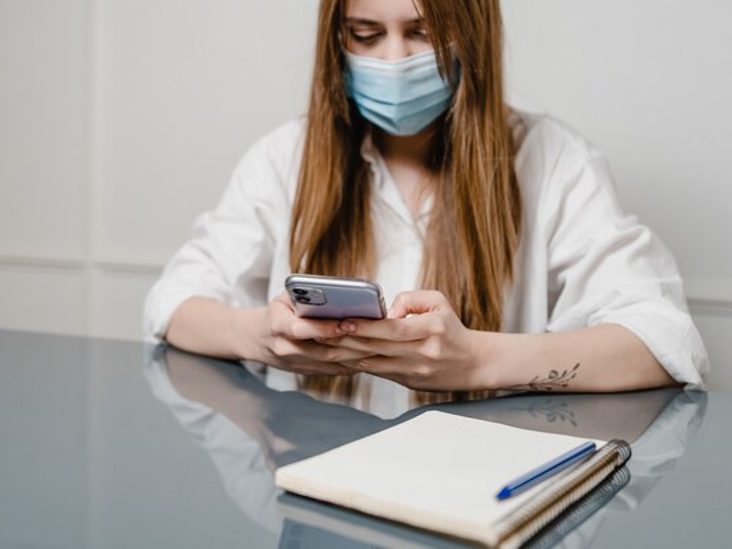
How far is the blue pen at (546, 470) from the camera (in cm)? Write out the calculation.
Edge pixels: (495, 498), (596, 444)
Actual size parallel to the image plane ≈ 8.1 cm
Size in the image = √((596 − 495)² + (498 − 444)²) = 115 px
Focal length ≈ 890 px
Distance = focal length × actual size ÷ size in the image = 890 × 8.1 ÷ 115 = 62.7 cm
